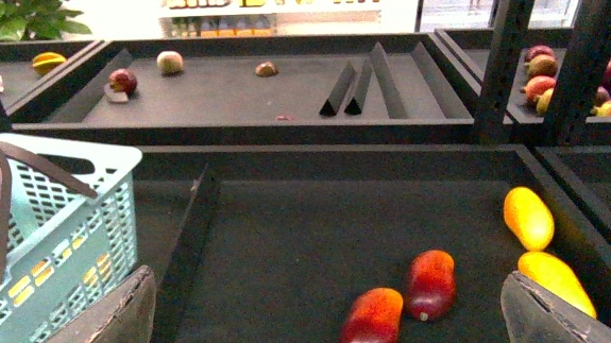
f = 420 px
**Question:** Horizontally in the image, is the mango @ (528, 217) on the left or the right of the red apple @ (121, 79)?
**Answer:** Right.

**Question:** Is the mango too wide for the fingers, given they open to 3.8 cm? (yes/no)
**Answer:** Yes.

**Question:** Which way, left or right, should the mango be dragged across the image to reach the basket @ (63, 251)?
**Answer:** Left.

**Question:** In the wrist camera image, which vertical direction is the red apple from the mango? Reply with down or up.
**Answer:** Up.

